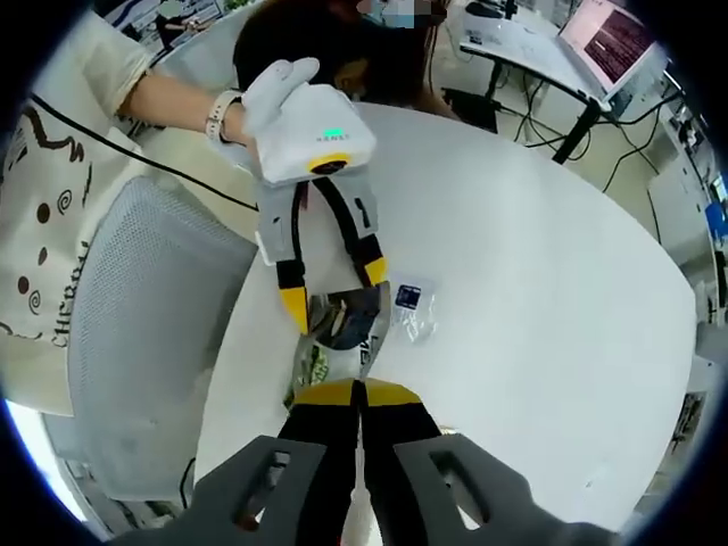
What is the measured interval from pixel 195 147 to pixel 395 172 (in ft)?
5.97

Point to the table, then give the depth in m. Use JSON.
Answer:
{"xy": [523, 296], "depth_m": 0.221}

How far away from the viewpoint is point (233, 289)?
0.27 metres

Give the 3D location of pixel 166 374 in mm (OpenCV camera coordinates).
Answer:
(-261, 137, 223)

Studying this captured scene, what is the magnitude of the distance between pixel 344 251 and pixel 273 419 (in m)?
0.20

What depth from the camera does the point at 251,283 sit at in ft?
0.84

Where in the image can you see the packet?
[341, 328]

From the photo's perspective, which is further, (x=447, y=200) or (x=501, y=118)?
(x=501, y=118)

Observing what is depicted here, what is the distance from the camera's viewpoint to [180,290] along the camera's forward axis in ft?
0.71

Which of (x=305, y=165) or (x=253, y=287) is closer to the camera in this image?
(x=305, y=165)

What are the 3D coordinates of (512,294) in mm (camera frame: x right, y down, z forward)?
(165, 22, 223)

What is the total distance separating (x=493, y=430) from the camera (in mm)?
186

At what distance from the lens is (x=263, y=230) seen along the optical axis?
0.17 meters

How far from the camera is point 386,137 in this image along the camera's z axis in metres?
0.30

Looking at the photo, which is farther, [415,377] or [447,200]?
[447,200]

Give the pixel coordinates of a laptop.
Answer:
(614, 40)

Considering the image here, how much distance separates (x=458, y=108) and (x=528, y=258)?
1445 mm

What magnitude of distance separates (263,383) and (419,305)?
0.18 m

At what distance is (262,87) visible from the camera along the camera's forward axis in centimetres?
8.8

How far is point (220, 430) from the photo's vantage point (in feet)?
0.70

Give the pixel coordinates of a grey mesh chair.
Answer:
(148, 330)
